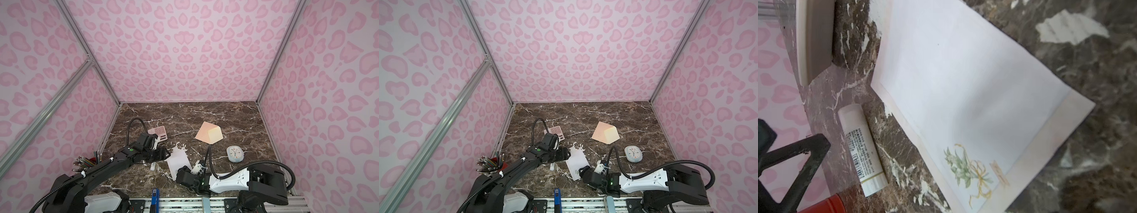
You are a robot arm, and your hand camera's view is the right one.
**Question:** Okay, and how long is the glue stick at (863, 149)?
1. 18.7 centimeters
2. 9.6 centimeters
**Answer:** 2

**Question:** From the camera, how far is the pink calculator at (815, 19)?
1. 23.4 centimeters
2. 12.1 centimeters
**Answer:** 1

